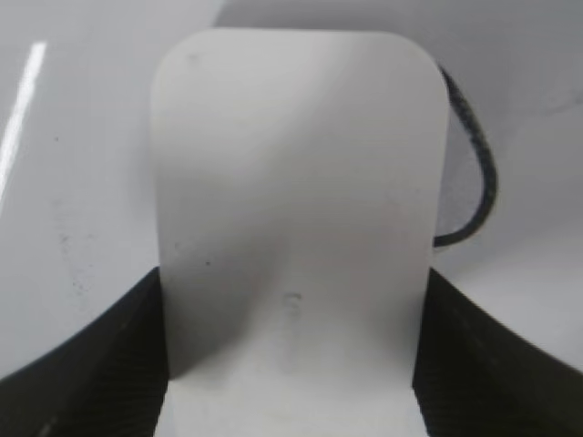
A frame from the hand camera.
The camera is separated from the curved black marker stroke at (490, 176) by 5.2 inches.
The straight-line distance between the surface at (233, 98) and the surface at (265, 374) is 2.5 inches.
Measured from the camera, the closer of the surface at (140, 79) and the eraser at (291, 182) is the eraser at (291, 182).
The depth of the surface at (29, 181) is 6.0 inches.
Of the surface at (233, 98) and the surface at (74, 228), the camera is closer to the surface at (233, 98).
